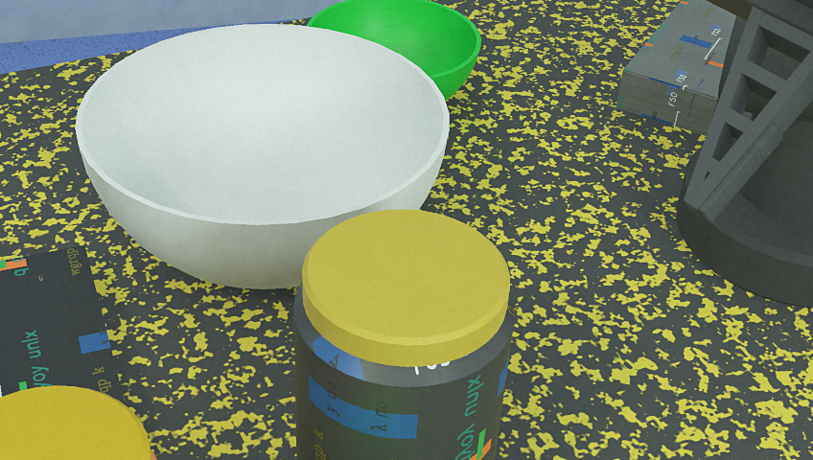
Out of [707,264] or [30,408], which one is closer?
[30,408]

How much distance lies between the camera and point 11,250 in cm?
62.6

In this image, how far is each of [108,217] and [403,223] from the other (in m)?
0.250

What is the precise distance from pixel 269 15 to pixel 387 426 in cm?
234.8

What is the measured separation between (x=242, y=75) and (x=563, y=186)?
206mm

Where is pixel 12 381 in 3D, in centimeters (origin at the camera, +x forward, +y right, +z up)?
(52.2, -18.0, -6.9)

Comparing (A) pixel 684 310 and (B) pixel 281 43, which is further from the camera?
(B) pixel 281 43

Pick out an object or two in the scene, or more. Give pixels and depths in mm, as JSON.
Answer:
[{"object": "jar", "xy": [401, 340], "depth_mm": 416}]

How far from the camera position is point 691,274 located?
638mm

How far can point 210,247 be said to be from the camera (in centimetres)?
53.5

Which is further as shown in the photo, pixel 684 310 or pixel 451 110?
pixel 451 110

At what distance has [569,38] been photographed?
848mm

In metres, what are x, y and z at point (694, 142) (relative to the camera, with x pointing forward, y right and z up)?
(0.745, 0.188, 0.057)

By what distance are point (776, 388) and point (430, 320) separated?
233mm

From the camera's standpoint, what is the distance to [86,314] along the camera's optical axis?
1.834 ft

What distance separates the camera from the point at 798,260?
23.62 inches

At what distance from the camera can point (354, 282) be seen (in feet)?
1.441

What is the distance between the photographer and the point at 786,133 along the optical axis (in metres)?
0.595
